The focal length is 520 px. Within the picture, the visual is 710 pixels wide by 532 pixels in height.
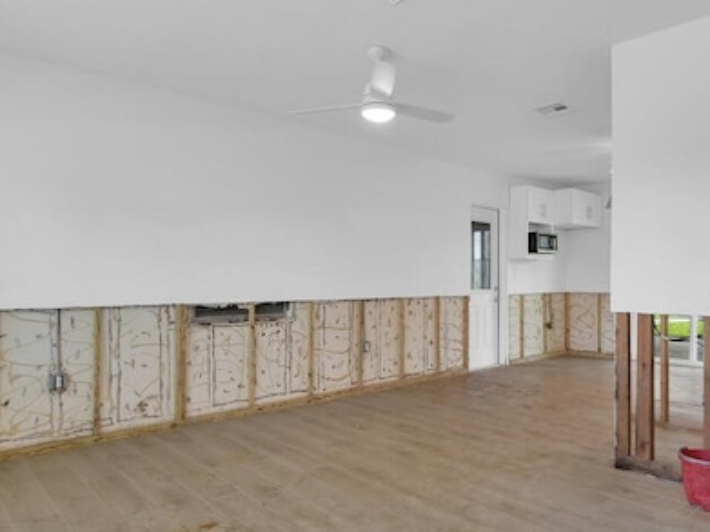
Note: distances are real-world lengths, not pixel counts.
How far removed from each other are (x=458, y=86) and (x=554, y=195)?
4.17 m

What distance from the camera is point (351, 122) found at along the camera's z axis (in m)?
5.62

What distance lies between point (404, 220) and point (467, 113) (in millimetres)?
1847

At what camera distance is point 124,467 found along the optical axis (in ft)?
13.0

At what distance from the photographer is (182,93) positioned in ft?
16.6

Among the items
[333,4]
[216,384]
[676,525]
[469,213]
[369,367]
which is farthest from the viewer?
[469,213]

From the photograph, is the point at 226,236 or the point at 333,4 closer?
the point at 333,4

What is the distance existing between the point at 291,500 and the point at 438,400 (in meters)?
2.73

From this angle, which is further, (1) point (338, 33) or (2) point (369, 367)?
(2) point (369, 367)

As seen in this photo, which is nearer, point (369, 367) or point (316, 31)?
point (316, 31)

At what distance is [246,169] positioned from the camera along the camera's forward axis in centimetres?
544

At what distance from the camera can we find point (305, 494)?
3237 millimetres

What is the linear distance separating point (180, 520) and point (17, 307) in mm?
2331

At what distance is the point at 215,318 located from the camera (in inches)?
206

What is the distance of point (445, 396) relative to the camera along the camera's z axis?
5737 mm

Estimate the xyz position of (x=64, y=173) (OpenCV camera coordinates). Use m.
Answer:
(-2.21, -0.72, 4.57)

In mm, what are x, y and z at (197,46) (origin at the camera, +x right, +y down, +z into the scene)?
(-1078, -1562, 4022)

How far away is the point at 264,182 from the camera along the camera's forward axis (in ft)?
18.2

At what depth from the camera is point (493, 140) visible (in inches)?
238

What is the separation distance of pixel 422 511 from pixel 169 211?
11.3 ft

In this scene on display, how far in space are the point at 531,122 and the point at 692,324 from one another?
3918mm

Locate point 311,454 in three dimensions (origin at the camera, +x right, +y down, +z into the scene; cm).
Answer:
(-30, 142, 399)

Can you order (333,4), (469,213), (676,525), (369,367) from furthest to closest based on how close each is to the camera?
(469,213), (369,367), (333,4), (676,525)
